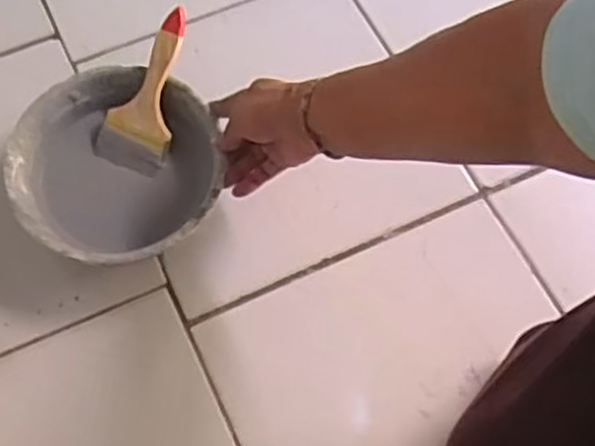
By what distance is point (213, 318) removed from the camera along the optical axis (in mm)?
665

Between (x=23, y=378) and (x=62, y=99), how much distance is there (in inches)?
10.21

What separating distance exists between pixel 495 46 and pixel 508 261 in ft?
0.973

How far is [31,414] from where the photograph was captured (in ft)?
2.058

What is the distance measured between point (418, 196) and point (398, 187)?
0.022 meters

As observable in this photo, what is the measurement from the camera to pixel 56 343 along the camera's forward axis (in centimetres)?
64.5

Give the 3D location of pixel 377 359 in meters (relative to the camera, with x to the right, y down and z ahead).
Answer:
(0.071, 0.121, 0.655)

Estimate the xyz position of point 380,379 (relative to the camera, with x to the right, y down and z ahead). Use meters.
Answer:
(0.073, 0.138, 0.650)

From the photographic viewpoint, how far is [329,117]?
21.08 inches

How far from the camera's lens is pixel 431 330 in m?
0.665

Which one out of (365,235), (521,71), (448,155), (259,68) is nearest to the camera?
(521,71)

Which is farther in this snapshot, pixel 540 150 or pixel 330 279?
pixel 330 279

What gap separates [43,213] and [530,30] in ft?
1.409

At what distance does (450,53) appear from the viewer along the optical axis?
0.467m

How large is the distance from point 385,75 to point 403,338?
0.262 m

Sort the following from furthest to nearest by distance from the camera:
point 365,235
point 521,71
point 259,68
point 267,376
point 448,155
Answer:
point 259,68 → point 365,235 → point 267,376 → point 448,155 → point 521,71

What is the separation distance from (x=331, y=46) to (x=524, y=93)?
1.239ft

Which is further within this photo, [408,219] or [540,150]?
[408,219]

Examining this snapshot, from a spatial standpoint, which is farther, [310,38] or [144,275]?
[310,38]

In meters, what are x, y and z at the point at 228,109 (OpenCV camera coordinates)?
(-0.064, -0.105, 0.676)

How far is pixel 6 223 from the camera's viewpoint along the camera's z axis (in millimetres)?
697

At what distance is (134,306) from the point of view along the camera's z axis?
66.6 cm

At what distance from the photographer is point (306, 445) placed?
24.99 inches
